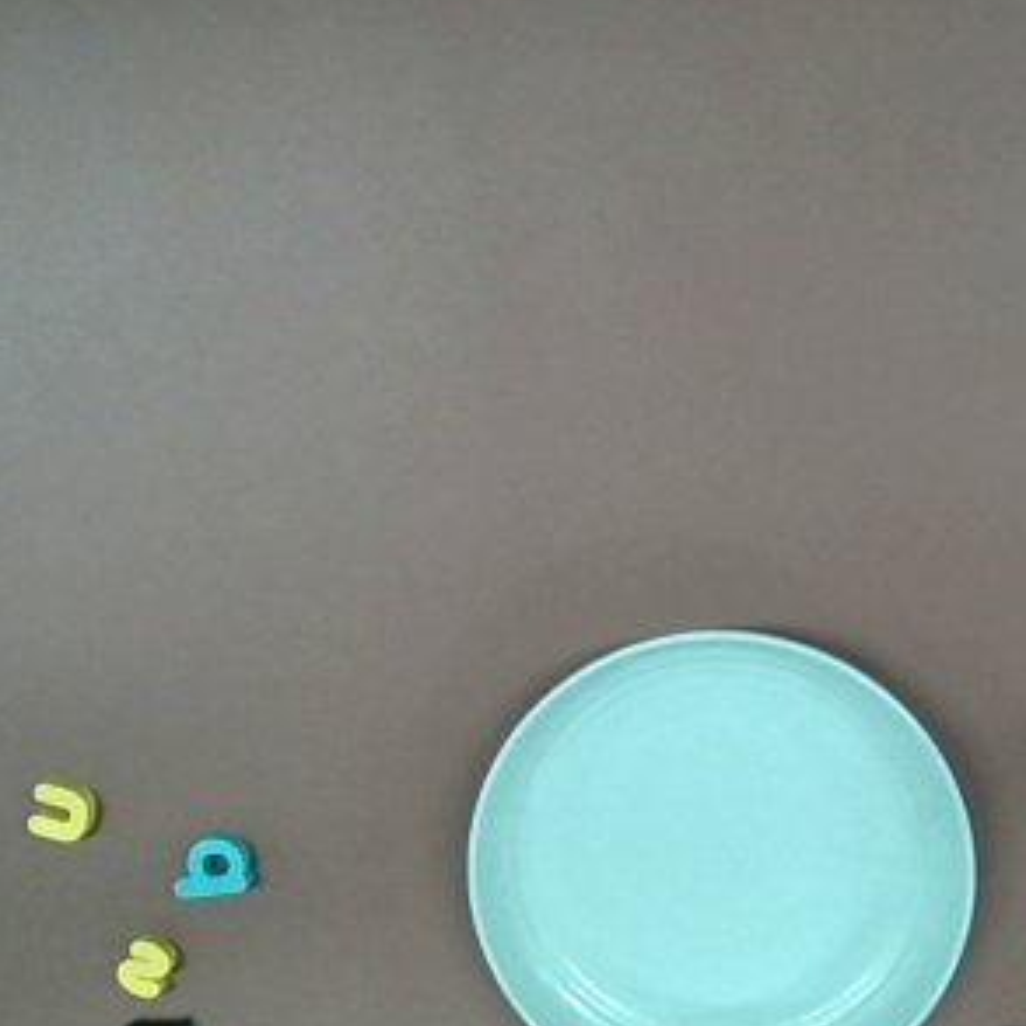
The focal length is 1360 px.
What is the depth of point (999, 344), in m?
0.513
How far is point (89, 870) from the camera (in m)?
0.567
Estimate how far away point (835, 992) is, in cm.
54.8
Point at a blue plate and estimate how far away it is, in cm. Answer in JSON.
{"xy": [719, 849], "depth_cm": 54.6}
